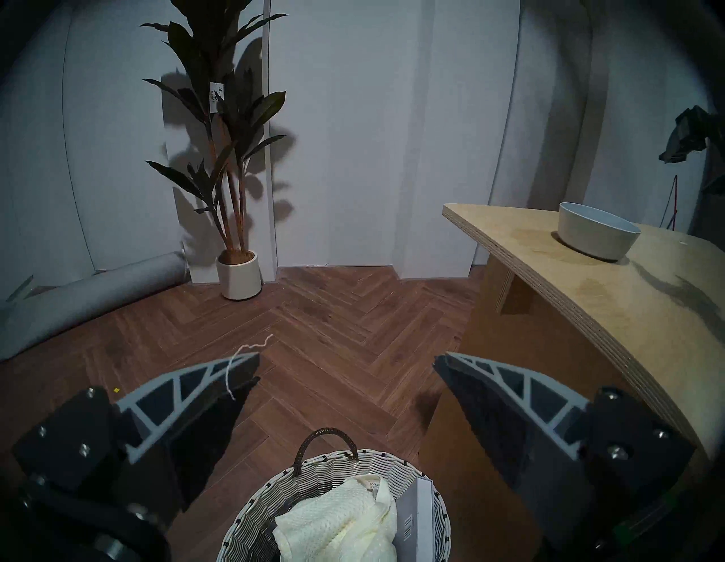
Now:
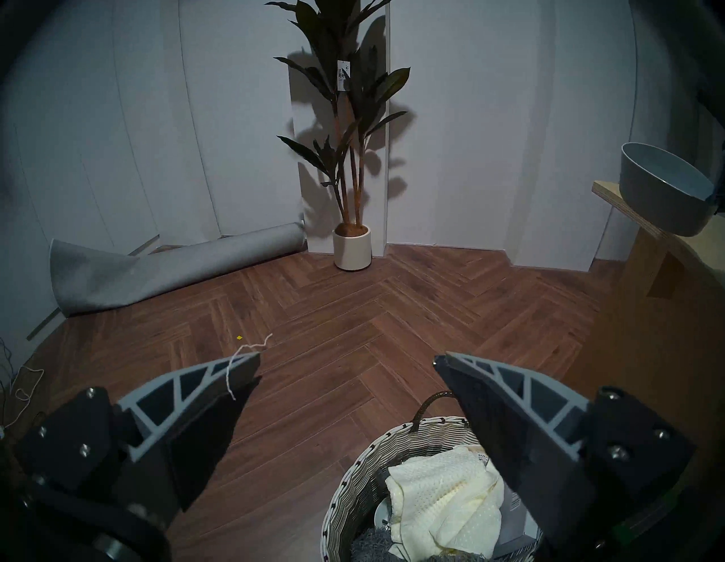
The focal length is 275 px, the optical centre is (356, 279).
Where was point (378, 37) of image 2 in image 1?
[254, 60]
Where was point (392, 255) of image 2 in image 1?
[285, 279]
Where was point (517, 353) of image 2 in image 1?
[408, 364]
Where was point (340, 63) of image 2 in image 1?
[213, 85]
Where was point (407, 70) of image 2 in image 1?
[282, 94]
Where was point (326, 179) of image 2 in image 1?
[203, 205]
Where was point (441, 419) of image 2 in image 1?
[323, 458]
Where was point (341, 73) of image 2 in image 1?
[214, 95]
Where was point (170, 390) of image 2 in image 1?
on the gripper
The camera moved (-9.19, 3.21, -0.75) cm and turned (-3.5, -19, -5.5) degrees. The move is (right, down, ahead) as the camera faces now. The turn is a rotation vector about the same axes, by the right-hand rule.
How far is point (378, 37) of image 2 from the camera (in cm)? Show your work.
Match in image 1: (254, 60)
Lens distortion: too large to triangulate
Estimated depth: about 112.2 cm
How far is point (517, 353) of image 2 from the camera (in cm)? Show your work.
Match in image 1: (408, 364)
Lens distortion: too large to triangulate
Estimated depth: about 104.7 cm
